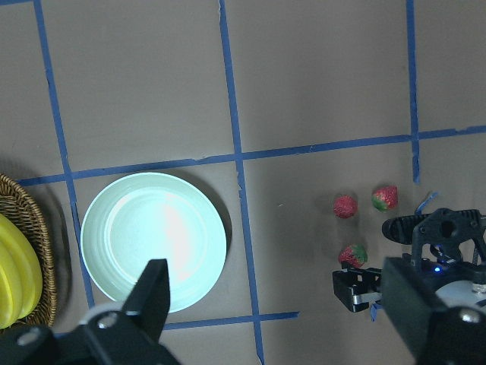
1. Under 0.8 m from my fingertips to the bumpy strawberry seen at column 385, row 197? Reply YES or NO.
YES.
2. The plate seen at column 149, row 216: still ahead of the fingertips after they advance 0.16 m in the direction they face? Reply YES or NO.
YES.
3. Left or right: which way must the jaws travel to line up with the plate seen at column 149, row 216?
left
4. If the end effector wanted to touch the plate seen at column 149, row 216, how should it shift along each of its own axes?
Left by 0.157 m, down by 0.078 m, forward by 0.321 m.
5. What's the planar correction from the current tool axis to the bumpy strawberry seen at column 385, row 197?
Right by 0.159 m, down by 0.045 m.
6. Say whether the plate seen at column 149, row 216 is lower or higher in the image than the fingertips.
Higher.
